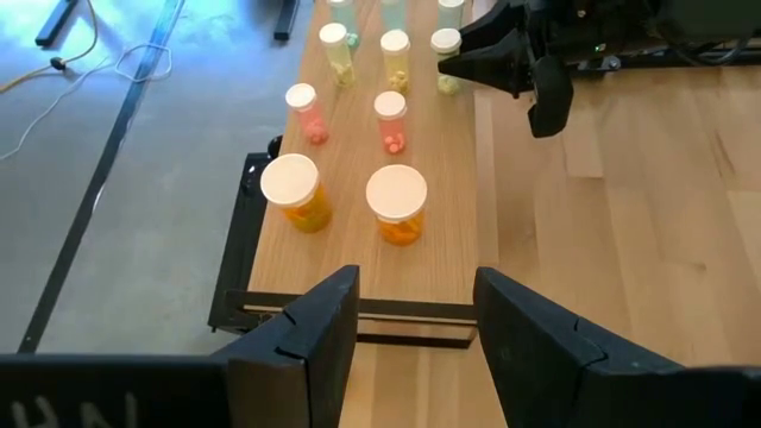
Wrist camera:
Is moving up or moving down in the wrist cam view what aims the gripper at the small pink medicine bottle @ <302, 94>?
Up
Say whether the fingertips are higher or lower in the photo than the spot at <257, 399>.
Higher
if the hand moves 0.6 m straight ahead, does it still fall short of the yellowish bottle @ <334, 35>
No
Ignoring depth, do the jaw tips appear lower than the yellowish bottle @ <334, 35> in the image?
Yes
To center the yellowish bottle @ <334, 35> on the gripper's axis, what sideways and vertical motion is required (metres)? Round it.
Left by 0.06 m, up by 0.10 m
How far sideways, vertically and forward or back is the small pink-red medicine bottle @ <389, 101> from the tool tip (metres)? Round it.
Left by 0.01 m, up by 0.04 m, forward by 0.26 m
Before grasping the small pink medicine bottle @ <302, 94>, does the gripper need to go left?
Yes
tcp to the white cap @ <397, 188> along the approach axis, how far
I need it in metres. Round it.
Roughly 0.19 m
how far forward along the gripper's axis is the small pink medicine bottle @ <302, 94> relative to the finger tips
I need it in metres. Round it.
Roughly 0.28 m
